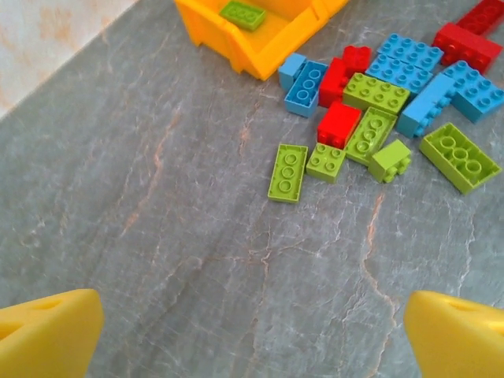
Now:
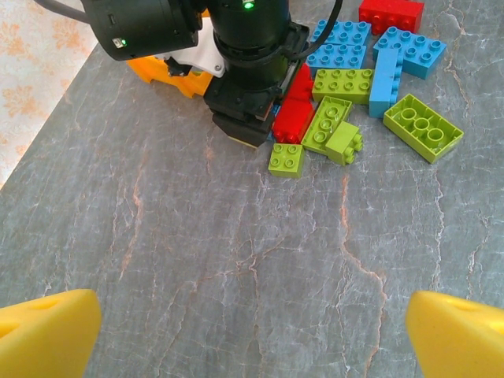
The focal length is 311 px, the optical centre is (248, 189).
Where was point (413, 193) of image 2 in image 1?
[445, 230]
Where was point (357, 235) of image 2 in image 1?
[380, 255]
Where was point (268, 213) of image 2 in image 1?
[294, 211]
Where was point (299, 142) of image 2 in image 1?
[342, 148]
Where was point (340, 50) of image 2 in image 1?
[406, 69]
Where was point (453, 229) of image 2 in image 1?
[477, 275]
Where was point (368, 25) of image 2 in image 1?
[441, 53]
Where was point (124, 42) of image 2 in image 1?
moved
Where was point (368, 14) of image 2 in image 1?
[444, 41]
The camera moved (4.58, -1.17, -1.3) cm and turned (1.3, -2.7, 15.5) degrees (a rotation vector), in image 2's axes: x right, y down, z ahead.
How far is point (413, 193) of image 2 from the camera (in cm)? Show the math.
Same point in image 1: (445, 230)
Lens distortion: small
Corrected for the turn = (445, 230) rotated by (-1.3, 2.7, -15.5) degrees = (471, 180)
Shift in x = 471 - 413 = 58 px
Pixels from centre = 471 - 248 = 223 px
Depth = (focal length * move right - pixels from centre * move ahead) / shift = (311 * 4.58 - 223 * (-1.3)) / 58 = (1424.38 - (-289.9)) / 58 = 1714.28 / 58 = 29.6 cm
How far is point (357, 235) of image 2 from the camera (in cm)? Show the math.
Same point in image 1: (380, 255)
Lens distortion: small
Corrected for the turn = (380, 255) rotated by (-1.3, 2.7, -15.5) degrees = (412, 223)
Shift in x = 412 - 357 = 55 px
Pixels from centre = 412 - 248 = 164 px
Depth = (focal length * move right - pixels from centre * move ahead) / shift = (311 * 4.58 - 164 * (-1.3)) / 55 = (1424.38 - (-213.2)) / 55 = 1637.58 / 55 = 29.8 cm
